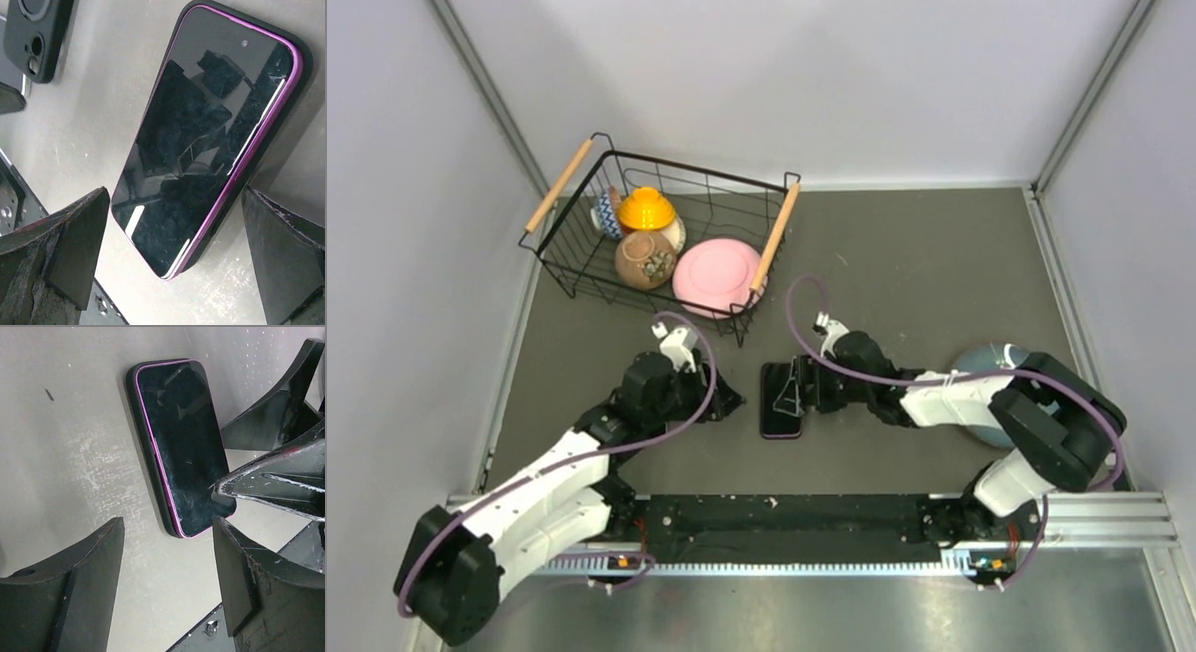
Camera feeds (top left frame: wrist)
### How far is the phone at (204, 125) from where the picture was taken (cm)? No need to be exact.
14 cm

